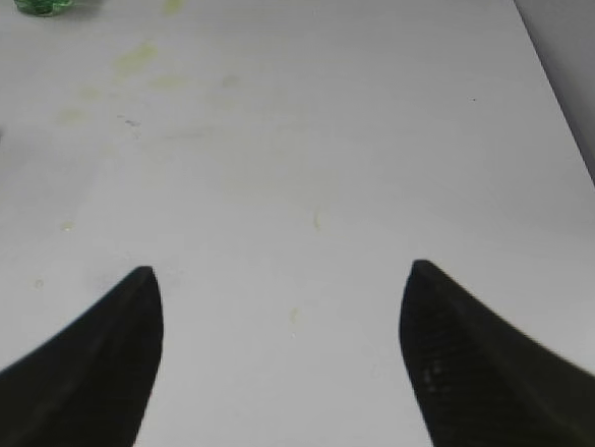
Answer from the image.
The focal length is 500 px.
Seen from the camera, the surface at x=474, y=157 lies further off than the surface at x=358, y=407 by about 5.2 inches.
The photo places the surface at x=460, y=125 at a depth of 18.5 inches.
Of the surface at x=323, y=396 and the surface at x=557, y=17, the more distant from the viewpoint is the surface at x=557, y=17.
